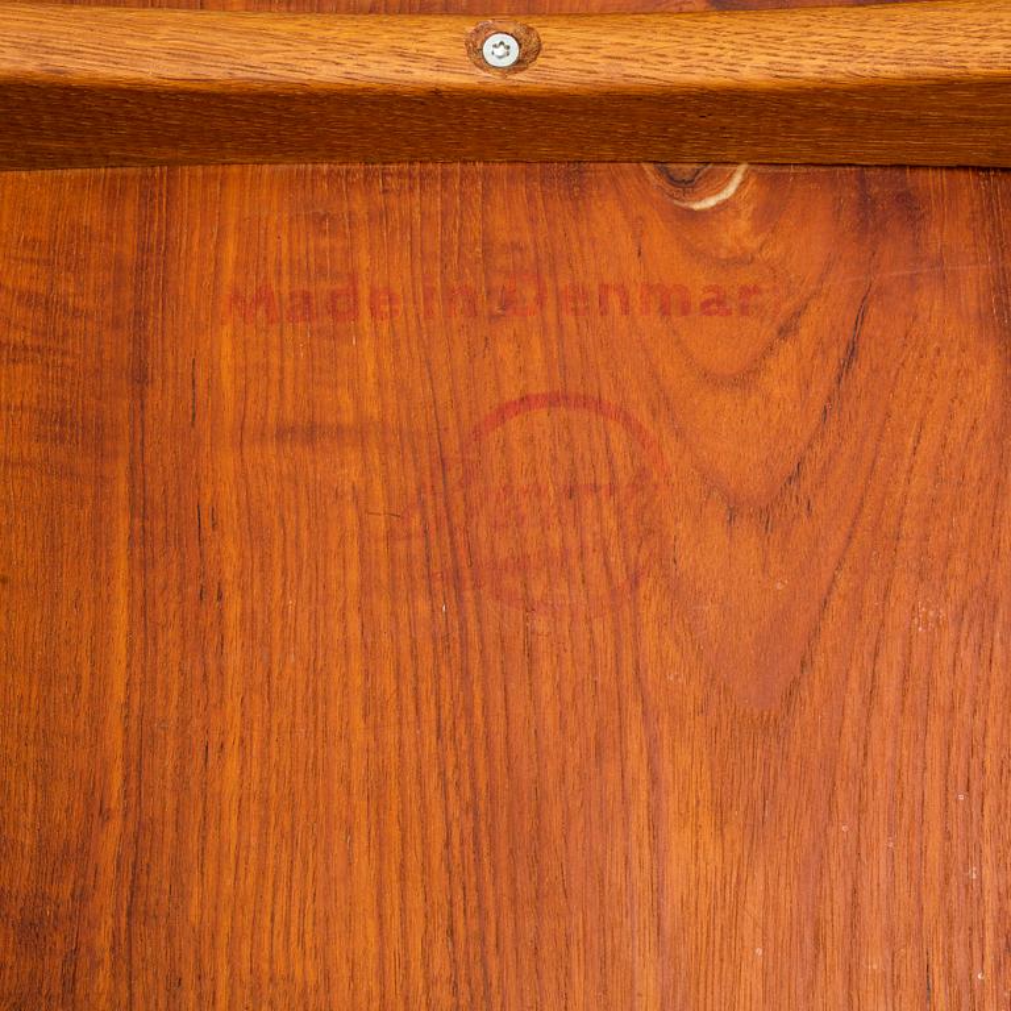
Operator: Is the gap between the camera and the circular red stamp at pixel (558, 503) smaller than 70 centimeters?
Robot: Yes.
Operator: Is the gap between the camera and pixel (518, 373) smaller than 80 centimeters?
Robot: Yes.
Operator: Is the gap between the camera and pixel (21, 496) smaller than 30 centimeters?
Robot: No.
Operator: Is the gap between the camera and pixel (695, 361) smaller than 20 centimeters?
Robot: No.
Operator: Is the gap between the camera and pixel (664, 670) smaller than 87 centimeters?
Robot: Yes.
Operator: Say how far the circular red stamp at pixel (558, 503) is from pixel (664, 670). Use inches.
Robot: ~1.7 inches
